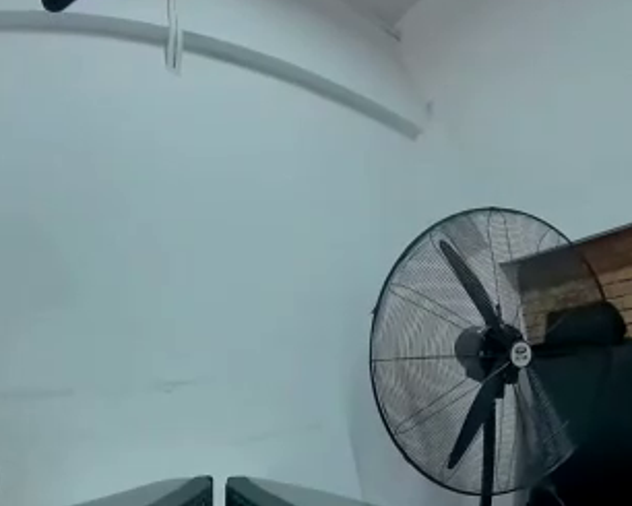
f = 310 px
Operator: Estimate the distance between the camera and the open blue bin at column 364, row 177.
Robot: can't see any open blue bin
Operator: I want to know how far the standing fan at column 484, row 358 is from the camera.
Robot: 79.6 cm
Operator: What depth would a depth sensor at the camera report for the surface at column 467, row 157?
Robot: 151.2 cm
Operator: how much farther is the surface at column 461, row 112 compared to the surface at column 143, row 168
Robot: 86.3 cm
